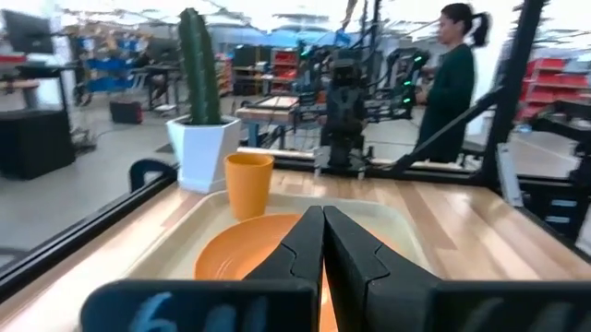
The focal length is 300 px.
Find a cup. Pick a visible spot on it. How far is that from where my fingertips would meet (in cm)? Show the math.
Where the fingertips would meet: pixel (325, 220), depth ≈ 11.0 cm
Cup: pixel (245, 175), depth ≈ 46.6 cm
Forward = object depth − fingertip depth = 46.6 − 11.0 = 35.6 cm
Right of the fingertips ≈ -9.1 cm
Down from the fingertips ≈ -0.8 cm
Distance = √(forward² + right² + down²) = √(35.6² + (-9.1)² + (-0.8)²) = 36.8 cm
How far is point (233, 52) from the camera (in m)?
4.950
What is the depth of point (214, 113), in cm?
60.8
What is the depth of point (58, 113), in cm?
300.8
